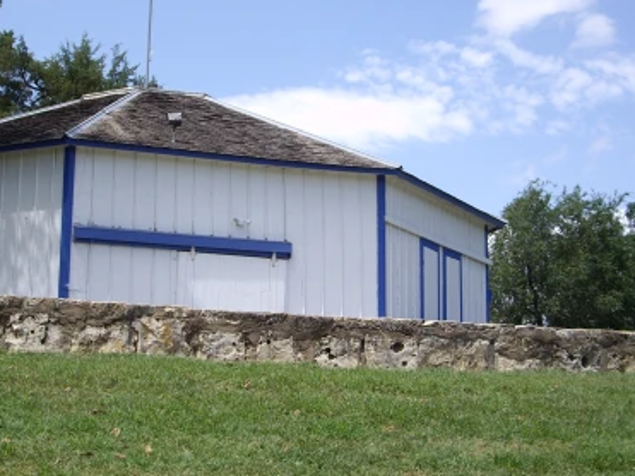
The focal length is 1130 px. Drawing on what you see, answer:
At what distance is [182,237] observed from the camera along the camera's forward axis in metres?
18.7

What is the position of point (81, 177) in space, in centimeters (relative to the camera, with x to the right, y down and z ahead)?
(-383, -98, 1818)

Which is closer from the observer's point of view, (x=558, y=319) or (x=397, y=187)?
(x=397, y=187)

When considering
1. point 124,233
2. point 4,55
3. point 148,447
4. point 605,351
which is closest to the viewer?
point 148,447

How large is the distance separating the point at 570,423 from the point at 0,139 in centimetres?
1225

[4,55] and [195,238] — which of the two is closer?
[195,238]

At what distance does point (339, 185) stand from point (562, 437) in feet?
33.1

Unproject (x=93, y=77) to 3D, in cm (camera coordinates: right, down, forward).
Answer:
(-812, -579, 4054)

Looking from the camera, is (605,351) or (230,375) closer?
(230,375)

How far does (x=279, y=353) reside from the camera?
12.8 metres

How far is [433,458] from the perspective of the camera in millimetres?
9481

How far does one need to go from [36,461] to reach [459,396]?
4774mm

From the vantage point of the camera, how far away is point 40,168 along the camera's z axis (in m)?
18.5

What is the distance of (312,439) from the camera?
31.5ft

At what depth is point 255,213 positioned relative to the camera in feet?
63.7

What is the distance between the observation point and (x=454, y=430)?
10.4m

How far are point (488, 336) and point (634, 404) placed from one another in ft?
8.06

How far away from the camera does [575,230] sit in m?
63.1

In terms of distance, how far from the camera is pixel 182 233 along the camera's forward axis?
18785 millimetres

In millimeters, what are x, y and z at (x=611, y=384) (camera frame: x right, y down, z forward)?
(3388, 1683, 13183)

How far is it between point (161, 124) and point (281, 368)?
9.00 meters

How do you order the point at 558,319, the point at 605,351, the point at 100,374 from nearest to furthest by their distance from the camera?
the point at 100,374 < the point at 605,351 < the point at 558,319

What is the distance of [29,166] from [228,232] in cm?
349
